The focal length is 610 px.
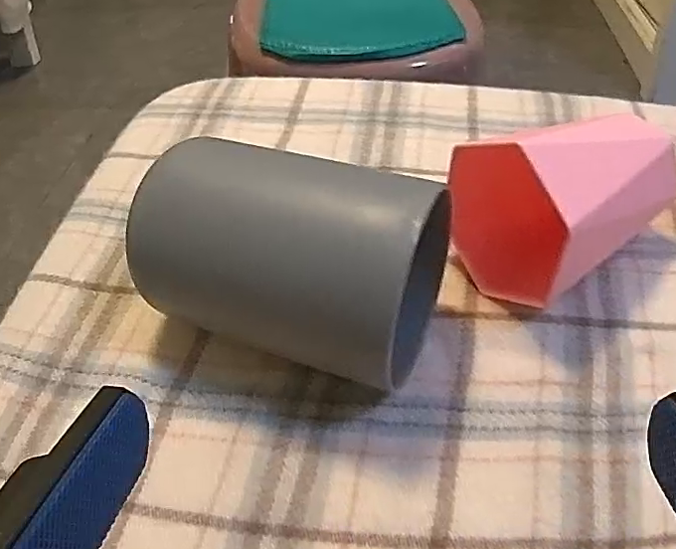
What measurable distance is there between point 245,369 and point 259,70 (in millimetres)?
346

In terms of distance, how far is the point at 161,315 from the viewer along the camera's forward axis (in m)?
0.240

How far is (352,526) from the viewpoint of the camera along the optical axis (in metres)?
0.179

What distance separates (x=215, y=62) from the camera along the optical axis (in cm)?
146.3

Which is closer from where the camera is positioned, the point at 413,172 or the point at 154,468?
the point at 154,468

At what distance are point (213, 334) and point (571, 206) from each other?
14.0cm

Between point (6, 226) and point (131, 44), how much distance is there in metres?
0.754

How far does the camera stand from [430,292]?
23.2 cm

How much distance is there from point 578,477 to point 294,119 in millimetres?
239

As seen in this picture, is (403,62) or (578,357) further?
(403,62)

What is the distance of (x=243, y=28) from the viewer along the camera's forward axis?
53.6cm

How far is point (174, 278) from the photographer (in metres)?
0.196

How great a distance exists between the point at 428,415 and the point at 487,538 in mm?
49

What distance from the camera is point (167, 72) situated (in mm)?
1439

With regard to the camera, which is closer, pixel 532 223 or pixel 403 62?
pixel 532 223

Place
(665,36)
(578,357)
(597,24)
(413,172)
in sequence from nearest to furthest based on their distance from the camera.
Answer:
(578,357) < (413,172) < (665,36) < (597,24)

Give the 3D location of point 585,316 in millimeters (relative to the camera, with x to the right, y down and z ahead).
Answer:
(98, 18, 230)

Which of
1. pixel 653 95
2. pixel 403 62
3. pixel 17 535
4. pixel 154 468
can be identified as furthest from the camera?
pixel 653 95

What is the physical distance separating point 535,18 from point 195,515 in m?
1.789

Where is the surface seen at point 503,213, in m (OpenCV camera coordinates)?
(0.060, -0.022, 0.216)

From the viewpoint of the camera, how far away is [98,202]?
0.950ft

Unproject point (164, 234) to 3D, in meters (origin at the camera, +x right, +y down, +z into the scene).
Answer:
(-0.056, -0.012, 0.193)

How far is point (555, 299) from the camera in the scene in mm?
215
